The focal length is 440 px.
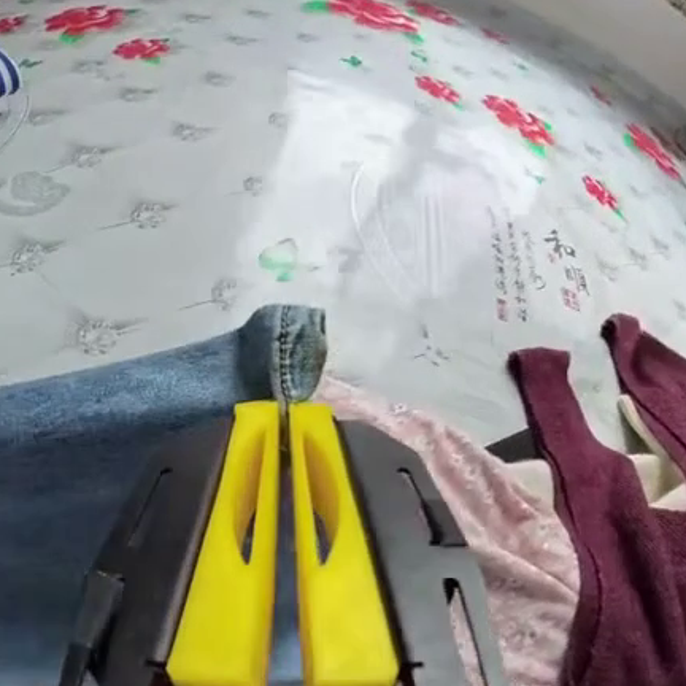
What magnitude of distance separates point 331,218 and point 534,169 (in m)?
0.353

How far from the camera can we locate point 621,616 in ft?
0.770

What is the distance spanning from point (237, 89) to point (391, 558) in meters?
0.540

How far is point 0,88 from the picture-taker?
0.349m

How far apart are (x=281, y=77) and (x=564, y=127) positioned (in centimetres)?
50.0

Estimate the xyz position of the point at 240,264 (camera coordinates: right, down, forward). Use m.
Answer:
(-0.080, -0.064, 0.352)

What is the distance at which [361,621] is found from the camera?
2.41 inches

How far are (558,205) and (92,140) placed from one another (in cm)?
55.4

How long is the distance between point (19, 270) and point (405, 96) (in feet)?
1.703

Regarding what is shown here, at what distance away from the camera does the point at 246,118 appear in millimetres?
451

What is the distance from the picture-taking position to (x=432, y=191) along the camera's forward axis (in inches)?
18.71

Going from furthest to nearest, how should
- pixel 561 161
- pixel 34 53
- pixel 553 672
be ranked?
pixel 561 161 → pixel 34 53 → pixel 553 672

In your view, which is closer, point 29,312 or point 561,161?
point 29,312

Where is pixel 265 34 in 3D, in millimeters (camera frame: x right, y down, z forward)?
(-92, -453, 570)

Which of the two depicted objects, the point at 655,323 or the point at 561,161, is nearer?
the point at 655,323

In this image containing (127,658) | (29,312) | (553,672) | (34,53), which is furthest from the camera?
(34,53)

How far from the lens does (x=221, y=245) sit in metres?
0.356

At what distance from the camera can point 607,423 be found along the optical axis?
1.324 ft

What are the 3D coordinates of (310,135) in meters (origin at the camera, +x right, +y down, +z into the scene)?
(-0.029, -0.225, 0.464)

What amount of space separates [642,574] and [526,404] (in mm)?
166

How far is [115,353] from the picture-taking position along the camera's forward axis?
0.284 m

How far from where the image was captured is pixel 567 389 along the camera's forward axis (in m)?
0.390

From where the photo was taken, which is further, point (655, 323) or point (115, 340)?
point (655, 323)
